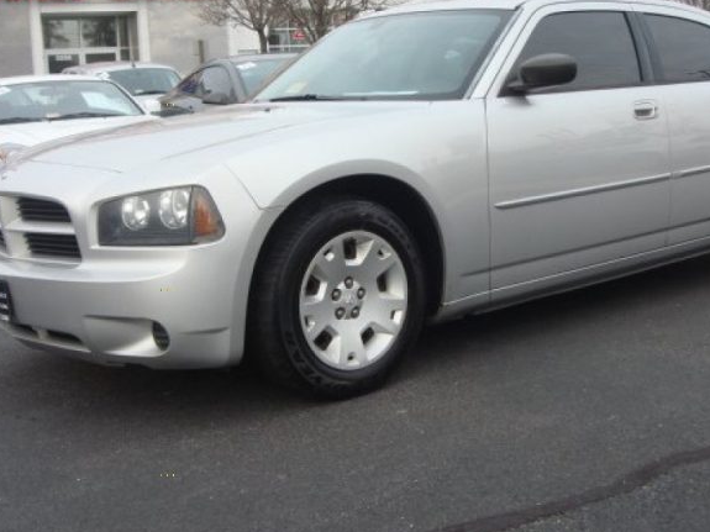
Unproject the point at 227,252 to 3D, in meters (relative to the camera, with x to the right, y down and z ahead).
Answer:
(-0.46, -0.05, 3.79)

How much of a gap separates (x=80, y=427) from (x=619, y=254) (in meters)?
2.62

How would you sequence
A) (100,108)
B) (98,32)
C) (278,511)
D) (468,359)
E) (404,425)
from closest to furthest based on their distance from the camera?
(278,511), (404,425), (468,359), (100,108), (98,32)

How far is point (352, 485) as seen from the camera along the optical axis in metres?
3.37

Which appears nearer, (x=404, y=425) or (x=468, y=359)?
(x=404, y=425)

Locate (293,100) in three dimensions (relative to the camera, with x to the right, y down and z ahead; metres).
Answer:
(-0.30, -0.81, 5.09)

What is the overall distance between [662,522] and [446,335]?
223 cm

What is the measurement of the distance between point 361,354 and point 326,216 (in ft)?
1.89

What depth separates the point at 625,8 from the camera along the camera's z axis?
539 cm

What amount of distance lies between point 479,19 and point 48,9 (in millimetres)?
33445

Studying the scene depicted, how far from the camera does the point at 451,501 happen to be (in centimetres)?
320

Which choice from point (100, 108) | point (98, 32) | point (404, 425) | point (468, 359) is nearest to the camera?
point (404, 425)

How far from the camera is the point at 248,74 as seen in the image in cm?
1164

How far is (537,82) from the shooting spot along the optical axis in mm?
4548

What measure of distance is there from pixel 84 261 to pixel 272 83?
1.99 m

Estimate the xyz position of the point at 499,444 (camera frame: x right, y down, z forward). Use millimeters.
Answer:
(501, 620, 3630)

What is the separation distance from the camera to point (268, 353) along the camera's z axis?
3.95 meters

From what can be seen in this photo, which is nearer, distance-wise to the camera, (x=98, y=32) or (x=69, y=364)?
(x=69, y=364)

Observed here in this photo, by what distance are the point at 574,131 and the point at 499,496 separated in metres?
2.14

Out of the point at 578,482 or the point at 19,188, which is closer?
the point at 578,482

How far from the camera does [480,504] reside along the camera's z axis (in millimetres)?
3174

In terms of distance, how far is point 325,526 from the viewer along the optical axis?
3.10m

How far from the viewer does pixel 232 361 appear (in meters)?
3.91
